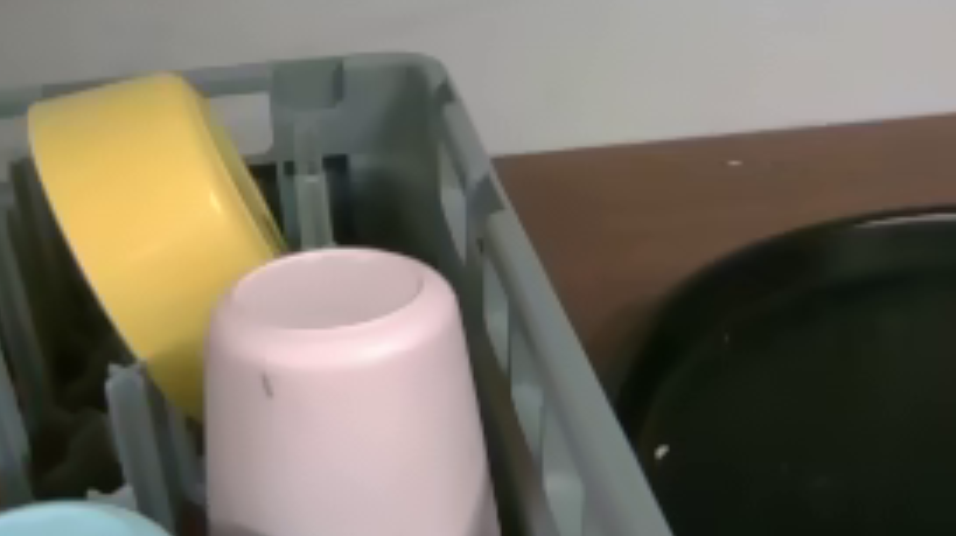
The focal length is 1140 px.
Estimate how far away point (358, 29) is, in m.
0.591
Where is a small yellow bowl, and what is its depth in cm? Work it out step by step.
Position in the image: (148, 187)
Opposite edges: (88, 275), (254, 185)
Span in pixels = √((254 − 88)² + (275 − 185)²) = 189 px
True span ≈ 5.6 cm
Distance = focal length × true span ÷ span in pixels = 1140 × 5.6 ÷ 189 = 33.8 cm
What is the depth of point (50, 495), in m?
0.374
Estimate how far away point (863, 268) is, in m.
0.481
